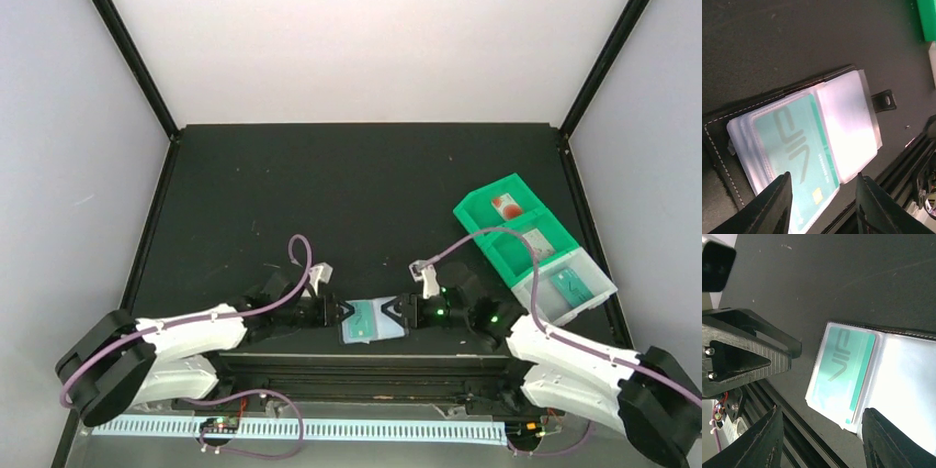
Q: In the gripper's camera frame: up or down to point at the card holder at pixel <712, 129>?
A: up
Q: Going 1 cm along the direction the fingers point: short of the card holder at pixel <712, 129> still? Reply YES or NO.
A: YES.
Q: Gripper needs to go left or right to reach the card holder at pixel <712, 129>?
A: left
